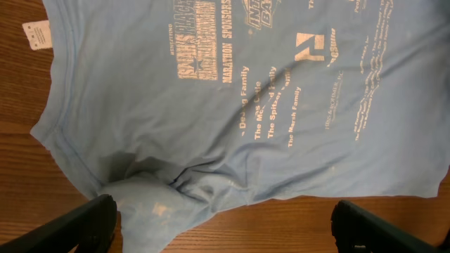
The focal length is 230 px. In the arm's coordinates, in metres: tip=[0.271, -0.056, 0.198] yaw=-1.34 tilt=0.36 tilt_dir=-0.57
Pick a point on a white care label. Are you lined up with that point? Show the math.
White care label: pixel (36, 29)
Spot straight below the gripper: (183, 121)
Gap right in the picture ≈ -0.147 m
Gap up in the picture ≈ 0.102 m
Picture right, in the arm's axes = (cos(yaw), sin(yaw)) = (cos(-1.34), sin(-1.34)) = (0.229, -0.973)
Picture up, in the arm's axes = (-sin(yaw), cos(yaw)) = (0.973, 0.229)
Move = gap right × picture right + gap up × picture up = -0.147 × (0.229, -0.973) + 0.102 × (0.973, 0.229) = (0.066, 0.166) m
Target = tip + move = (0.271, -0.056) + (0.066, 0.166) = (0.337, 0.110) m
Distance to move = √(0.066² + 0.166²) = 0.179 m
Lined up (within 0.02 m)? 0.179 ≥ 0.02, so no
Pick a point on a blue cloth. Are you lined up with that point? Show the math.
Blue cloth: pixel (232, 104)
Spot straight below the gripper: (183, 121)
Gap right in the picture ≈ 0.064 m
Gap up in the picture ≈ 0.021 m
Picture right, in the arm's axes = (cos(yaw), sin(yaw)) = (cos(-1.34), sin(-1.34)) = (0.229, -0.973)
Picture up, in the arm's axes = (-sin(yaw), cos(yaw)) = (0.973, 0.229)
Move = gap right × picture right + gap up × picture up = 0.064 × (0.229, -0.973) + 0.021 × (0.973, 0.229) = (0.035, -0.057) m
Target = tip + move = (0.271, -0.056) + (0.035, -0.057) = (0.306, -0.113) m
Distance to move = √(0.035² + (-0.057)²) = 0.067 m
Lined up (within 0.02 m)? 0.067 ≥ 0.02, so no
